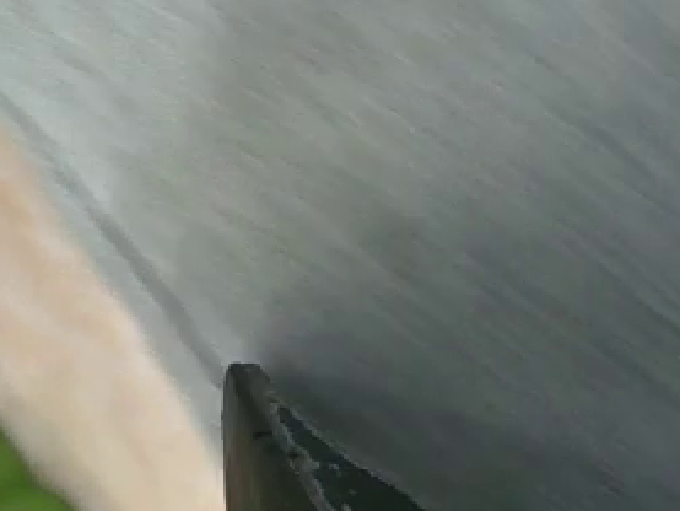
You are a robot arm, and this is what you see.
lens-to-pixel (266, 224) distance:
145 millimeters.
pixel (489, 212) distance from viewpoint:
118 millimeters.
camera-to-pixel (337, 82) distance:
127 millimeters.
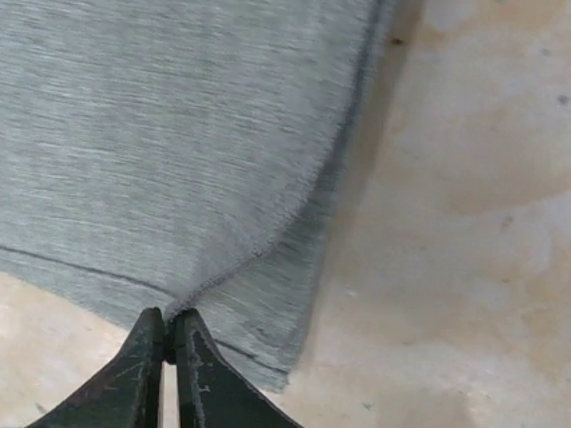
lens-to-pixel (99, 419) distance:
75 millimeters.
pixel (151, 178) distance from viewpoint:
158 millimeters.
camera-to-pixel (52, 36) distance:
146 millimeters.
